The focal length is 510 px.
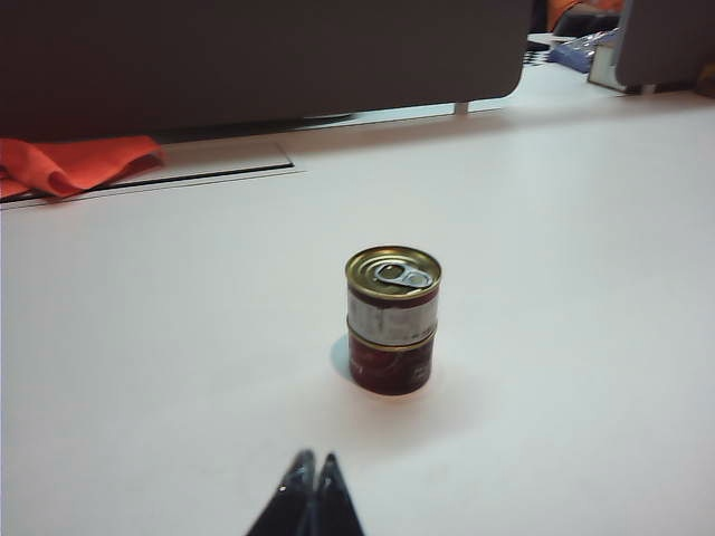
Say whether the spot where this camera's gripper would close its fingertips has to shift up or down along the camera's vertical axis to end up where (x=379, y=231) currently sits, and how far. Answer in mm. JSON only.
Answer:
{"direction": "up", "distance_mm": 73}

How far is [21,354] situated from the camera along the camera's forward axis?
327mm

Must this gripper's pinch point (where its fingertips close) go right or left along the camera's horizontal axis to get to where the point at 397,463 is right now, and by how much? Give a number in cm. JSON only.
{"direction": "right", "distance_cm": 2.5}

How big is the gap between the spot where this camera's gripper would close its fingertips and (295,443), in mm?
186

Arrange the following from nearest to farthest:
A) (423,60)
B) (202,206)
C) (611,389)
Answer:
(611,389) < (202,206) < (423,60)

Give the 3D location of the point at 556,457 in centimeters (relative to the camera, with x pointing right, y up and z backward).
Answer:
(9.8, -9.7, -26.4)

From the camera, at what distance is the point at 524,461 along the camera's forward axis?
262 millimetres

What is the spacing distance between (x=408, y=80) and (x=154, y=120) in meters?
0.352

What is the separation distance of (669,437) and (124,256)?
41.5 cm

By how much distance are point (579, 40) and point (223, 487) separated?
50.47 inches

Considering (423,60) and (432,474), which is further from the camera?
(423,60)

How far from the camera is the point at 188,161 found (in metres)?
0.622

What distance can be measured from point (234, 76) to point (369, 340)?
1.621 feet

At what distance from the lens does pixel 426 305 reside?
10.67 inches

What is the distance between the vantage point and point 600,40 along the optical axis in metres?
1.107

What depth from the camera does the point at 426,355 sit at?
294 mm

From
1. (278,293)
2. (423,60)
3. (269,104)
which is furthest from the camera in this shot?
(423,60)

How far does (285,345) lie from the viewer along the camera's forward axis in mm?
337

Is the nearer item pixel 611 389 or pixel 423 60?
pixel 611 389

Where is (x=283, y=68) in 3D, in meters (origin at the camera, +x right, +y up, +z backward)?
(-0.109, 0.263, -0.665)

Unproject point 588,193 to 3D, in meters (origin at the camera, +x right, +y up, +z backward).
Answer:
(0.239, 0.082, -0.550)

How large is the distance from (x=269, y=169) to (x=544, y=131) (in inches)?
15.92

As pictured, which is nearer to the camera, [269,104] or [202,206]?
[202,206]

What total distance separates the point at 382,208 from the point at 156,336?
259 millimetres

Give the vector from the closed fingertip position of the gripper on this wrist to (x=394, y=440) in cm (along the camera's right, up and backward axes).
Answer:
(2.4, -5.4, -17.7)

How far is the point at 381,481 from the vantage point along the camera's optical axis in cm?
25.1

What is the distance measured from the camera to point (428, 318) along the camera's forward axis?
0.279 meters
